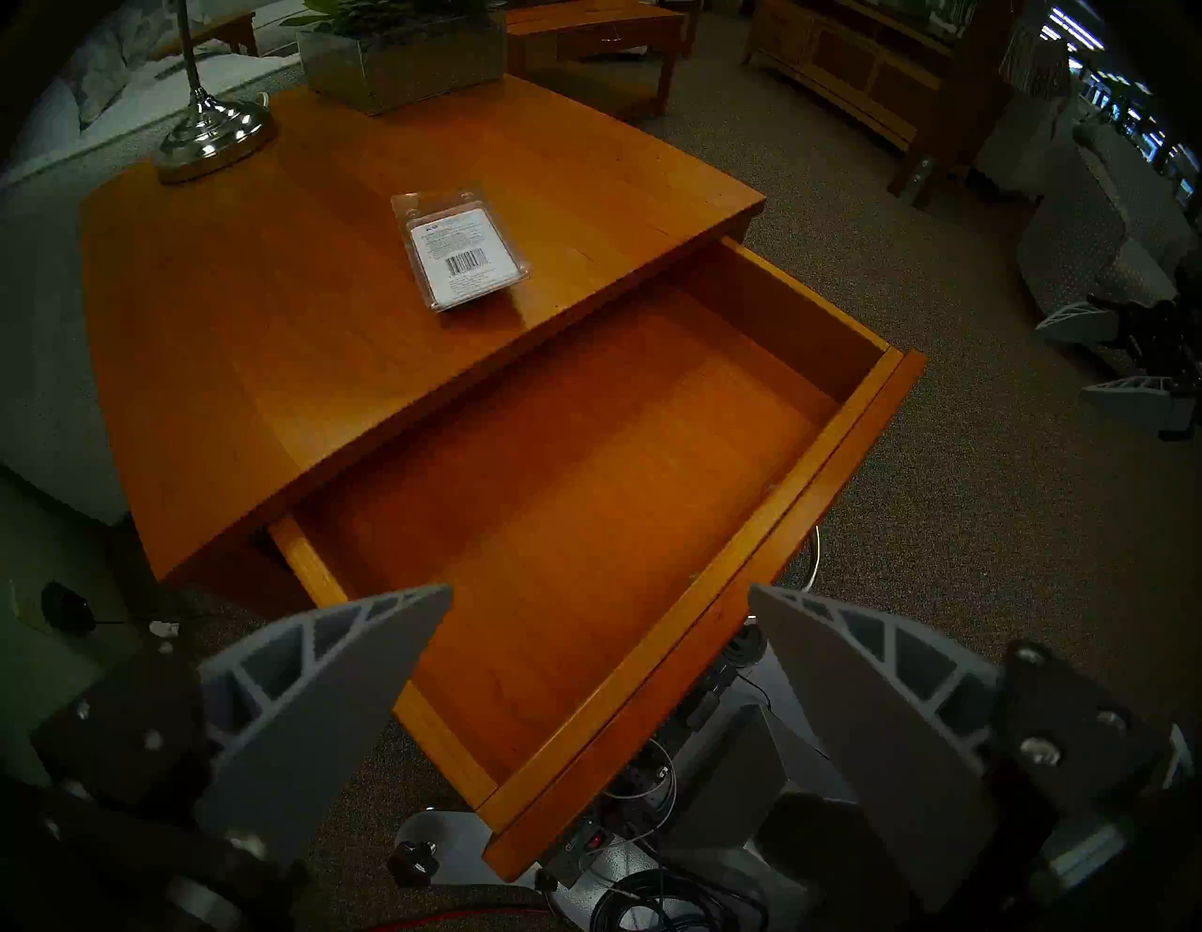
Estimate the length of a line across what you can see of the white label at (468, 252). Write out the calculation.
Real size ≈ 5.7 cm
Opposite edges: (424, 269), (501, 241)
Apparent size = sqrt((501 - 424)^2 + (269 - 241)^2) = 82 px
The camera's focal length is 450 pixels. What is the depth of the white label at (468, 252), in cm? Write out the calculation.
Depth = focal length * real size / apparent size = 450 * 5.7 / 82 = 31.3 cm
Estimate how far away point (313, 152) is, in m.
0.40
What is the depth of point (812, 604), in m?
0.09
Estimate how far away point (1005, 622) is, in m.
0.87
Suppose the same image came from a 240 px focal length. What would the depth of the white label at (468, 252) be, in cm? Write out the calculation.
Depth = focal length * real size / apparent size = 240 * 5.7 / 82 = 16.7 cm
